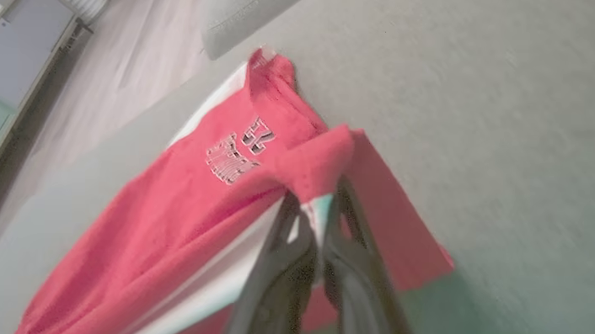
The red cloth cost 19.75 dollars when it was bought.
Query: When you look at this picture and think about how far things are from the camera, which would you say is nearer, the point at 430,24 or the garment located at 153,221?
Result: the point at 430,24
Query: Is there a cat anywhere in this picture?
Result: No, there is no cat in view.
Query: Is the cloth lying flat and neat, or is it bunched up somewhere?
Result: It is partly folded and bunched up near the gripper rather than lying completely flat.
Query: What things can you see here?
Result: I can see a red and white piece of fabric with a printed or stitched design, dark gripper fingers, a grey-green surface and a pale wood-look floor.
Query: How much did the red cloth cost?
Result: 19.75 dollars
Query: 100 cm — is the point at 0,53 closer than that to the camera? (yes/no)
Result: no
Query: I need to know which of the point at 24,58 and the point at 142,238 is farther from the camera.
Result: the point at 24,58
